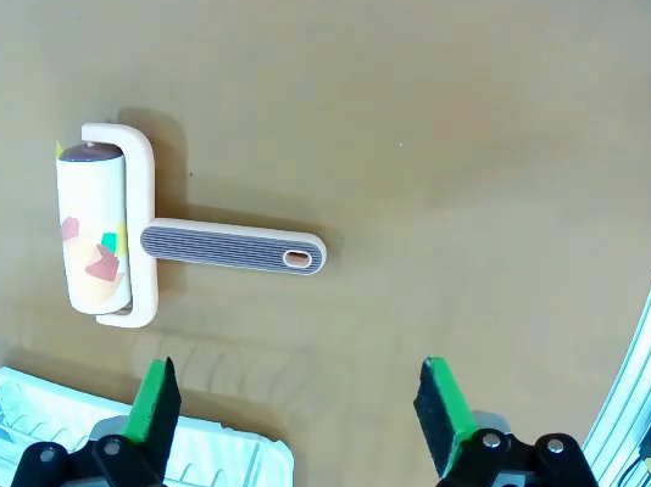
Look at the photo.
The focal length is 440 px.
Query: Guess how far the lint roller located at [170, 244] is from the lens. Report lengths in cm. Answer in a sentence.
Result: The camera is separated from the lint roller located at [170, 244] by 26.0 centimetres.
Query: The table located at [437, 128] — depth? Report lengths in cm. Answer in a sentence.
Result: From the look of it, the table located at [437, 128] is 23.9 centimetres from the camera.
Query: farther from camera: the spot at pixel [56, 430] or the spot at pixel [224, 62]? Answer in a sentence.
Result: Comparing the spot at pixel [224, 62] and the spot at pixel [56, 430], the more distant object is the spot at pixel [56, 430].
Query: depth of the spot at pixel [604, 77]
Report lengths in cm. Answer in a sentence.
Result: Measured from the camera, the spot at pixel [604, 77] is 21.3 centimetres away.
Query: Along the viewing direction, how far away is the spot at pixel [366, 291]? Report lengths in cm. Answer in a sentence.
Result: From the viewpoint of this photo, the spot at pixel [366, 291] is 28.2 centimetres away.
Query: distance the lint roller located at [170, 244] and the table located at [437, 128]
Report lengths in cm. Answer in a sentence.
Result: The distance separating the lint roller located at [170, 244] and the table located at [437, 128] is roughly 17.2 centimetres.
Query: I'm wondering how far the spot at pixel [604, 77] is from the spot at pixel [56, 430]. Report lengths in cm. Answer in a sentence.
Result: The 3D distance between the spot at pixel [56, 430] and the spot at pixel [604, 77] comes to 54.4 centimetres.
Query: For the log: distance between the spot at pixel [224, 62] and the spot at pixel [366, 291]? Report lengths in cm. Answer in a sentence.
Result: The 3D distance between the spot at pixel [224, 62] and the spot at pixel [366, 291] comes to 16.6 centimetres.
